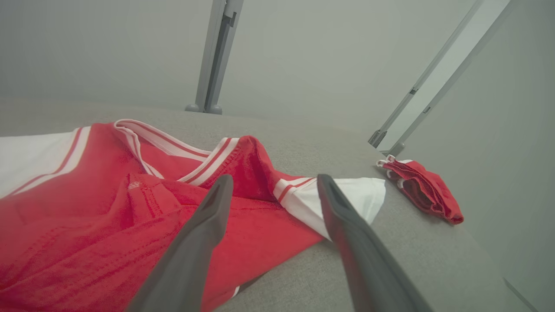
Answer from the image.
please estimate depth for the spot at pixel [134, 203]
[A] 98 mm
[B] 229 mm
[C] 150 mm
[C] 150 mm
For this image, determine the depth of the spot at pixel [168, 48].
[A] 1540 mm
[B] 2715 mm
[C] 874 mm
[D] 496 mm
[D] 496 mm
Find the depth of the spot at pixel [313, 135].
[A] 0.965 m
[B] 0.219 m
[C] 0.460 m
[C] 0.460 m
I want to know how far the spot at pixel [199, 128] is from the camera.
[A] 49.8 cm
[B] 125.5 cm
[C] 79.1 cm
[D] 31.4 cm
[D] 31.4 cm
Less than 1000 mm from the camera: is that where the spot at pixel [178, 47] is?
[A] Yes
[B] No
[A] Yes
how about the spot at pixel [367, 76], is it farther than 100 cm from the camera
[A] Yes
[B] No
[B] No
